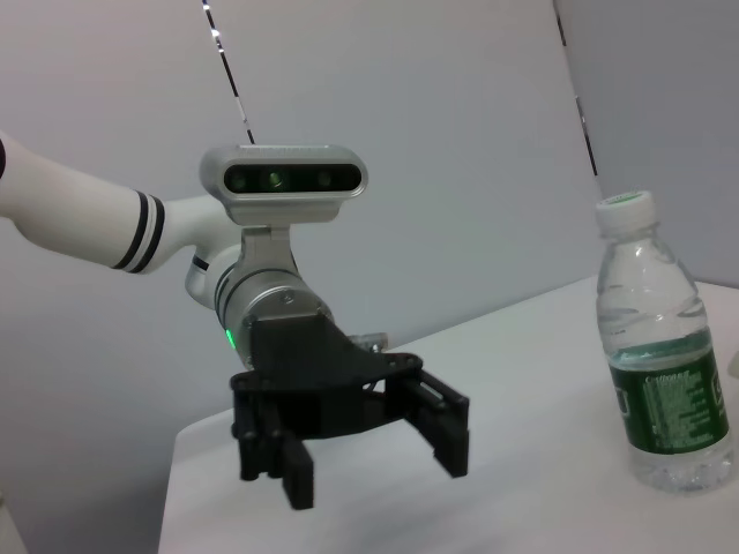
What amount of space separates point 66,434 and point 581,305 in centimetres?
61.8

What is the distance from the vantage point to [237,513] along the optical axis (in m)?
0.569

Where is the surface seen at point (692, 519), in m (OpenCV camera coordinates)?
(0.176, 0.135, 0.394)

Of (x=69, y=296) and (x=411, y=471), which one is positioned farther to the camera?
(x=69, y=296)

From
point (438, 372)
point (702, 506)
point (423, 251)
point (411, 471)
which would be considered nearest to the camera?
point (702, 506)

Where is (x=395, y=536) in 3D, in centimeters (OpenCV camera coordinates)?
(1.2, 17.1, 46.6)

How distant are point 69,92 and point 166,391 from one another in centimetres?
35.3

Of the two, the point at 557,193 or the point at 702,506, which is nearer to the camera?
the point at 702,506

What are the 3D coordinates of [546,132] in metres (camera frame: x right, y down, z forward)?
(0.212, -0.183, 0.877)

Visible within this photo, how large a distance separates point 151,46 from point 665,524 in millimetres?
683

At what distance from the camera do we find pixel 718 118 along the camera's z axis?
0.666m

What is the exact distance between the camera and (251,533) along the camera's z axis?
528 mm

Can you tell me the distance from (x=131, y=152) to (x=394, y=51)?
12.76 inches

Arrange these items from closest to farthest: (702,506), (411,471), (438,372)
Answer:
1. (702,506)
2. (411,471)
3. (438,372)

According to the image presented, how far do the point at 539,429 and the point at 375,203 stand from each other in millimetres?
390

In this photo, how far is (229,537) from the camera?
53.4 centimetres

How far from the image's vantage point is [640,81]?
2.479 ft

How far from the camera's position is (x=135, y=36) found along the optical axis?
2.527 feet

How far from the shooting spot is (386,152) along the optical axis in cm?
84.4

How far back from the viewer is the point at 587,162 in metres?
0.893

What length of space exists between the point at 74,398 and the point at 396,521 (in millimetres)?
491

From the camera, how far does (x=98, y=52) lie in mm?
765

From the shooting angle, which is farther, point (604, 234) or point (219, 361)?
point (219, 361)
